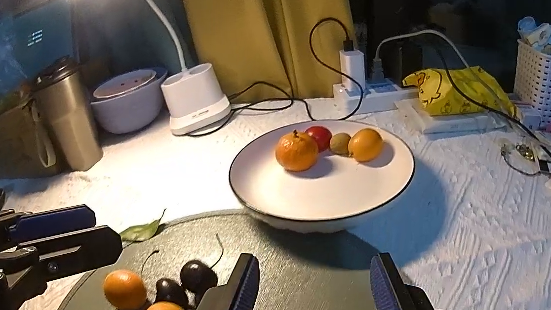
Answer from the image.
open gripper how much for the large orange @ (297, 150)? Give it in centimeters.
about 4.1 cm
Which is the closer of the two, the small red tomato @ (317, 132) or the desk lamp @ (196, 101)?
the small red tomato
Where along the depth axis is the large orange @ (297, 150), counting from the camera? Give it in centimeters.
about 30.1 cm
